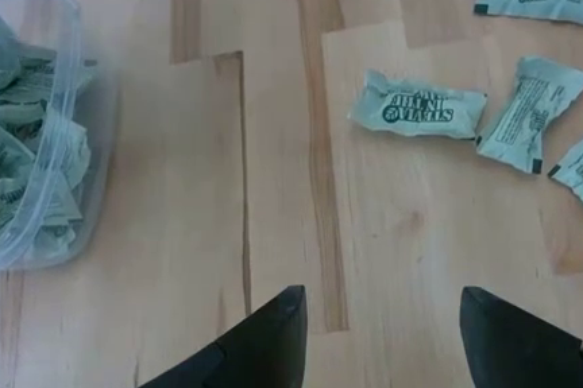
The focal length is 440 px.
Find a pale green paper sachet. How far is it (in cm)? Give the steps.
Position in the image: (409, 108)
Edges: (359, 97), (478, 121)
Size in pixels = sqrt((478 - 359)**2 + (121 - 97)**2) = 121 px
True size ~ 5.7 cm
Distance from the camera = focal length * true size / size in pixels = 440 * 5.7 / 121 = 20.7 cm
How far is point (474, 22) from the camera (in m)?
0.218
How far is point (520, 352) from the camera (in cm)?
7.6
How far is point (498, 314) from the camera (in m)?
0.087
